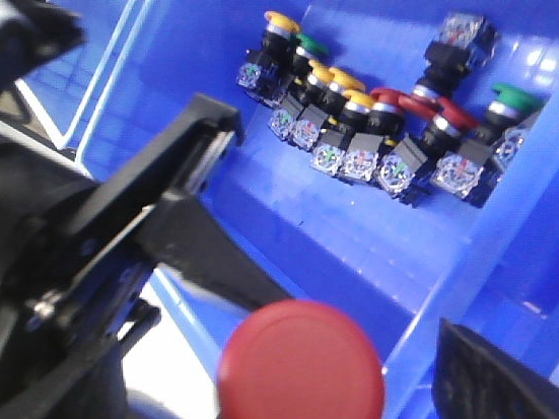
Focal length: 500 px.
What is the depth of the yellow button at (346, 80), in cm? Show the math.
Real size ≈ 3.5 cm
Opposite edges: (329, 70), (361, 90)
Size in the image = √((361 − 329)² + (90 − 70)²) = 38 px
Distance from the camera = focal length × real size / size in the image = 500 × 3.5 / 38 = 46.1 cm
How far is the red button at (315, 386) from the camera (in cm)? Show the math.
Real size ≈ 3.3 cm
Opposite edges: (220, 398), (382, 378)
Size in the image = √((382 − 220)² + (398 − 378)²) = 163 px
Distance from the camera = focal length × real size / size in the image = 500 × 3.3 / 163 = 10.1 cm
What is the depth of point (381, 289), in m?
0.390
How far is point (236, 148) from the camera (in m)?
0.594
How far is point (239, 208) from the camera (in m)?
0.556
